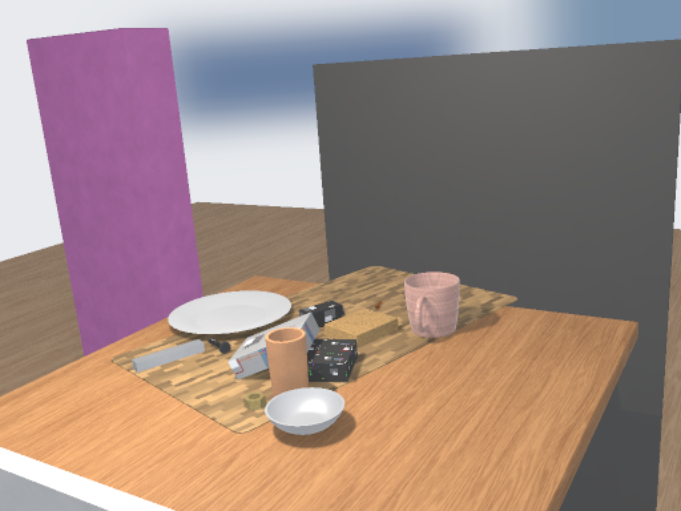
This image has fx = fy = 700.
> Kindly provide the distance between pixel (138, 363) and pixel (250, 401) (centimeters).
about 24.2 centimetres
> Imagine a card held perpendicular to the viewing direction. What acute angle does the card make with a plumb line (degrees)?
about 16 deg
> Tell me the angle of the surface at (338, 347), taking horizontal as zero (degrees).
about 0 deg
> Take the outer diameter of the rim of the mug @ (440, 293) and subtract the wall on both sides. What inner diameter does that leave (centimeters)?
about 8.7 centimetres
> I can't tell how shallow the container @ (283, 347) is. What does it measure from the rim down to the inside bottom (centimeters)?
about 8.6 centimetres
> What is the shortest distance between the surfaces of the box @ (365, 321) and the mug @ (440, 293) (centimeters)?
about 1.8 centimetres
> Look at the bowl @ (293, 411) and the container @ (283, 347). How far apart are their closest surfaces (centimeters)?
about 1.2 centimetres
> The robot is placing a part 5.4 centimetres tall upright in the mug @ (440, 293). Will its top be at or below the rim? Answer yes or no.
yes
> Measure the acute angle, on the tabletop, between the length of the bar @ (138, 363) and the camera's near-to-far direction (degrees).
about 55 deg
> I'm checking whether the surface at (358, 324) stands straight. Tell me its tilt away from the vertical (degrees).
about 90 deg
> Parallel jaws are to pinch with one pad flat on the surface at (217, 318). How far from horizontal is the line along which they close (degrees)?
about 90 deg
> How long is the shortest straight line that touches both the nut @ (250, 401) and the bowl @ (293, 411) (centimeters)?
about 3.3 centimetres
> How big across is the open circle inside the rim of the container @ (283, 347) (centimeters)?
about 4.5 centimetres
